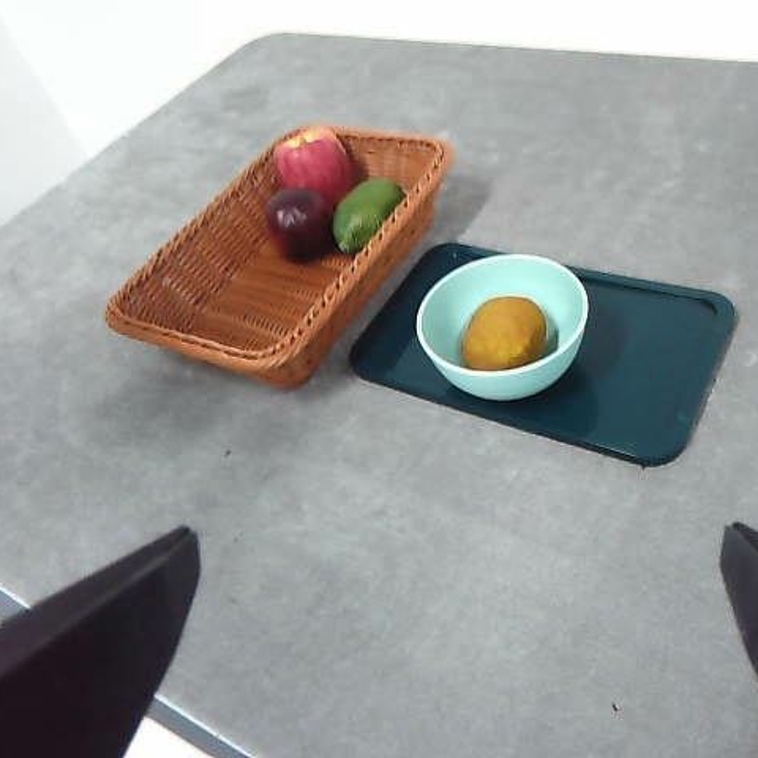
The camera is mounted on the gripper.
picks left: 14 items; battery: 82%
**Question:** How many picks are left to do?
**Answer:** 14 items

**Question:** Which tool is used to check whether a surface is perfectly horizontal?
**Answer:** A spirit level

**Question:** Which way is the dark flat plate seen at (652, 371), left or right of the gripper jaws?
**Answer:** right

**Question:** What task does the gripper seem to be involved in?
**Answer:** Sorting or moving fruit and vegetables between containers

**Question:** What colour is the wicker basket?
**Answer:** Orange-brown

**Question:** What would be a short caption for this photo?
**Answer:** Basket and bowl of produce on a grey table

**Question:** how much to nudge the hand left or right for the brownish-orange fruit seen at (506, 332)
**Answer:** right 3.2 cm

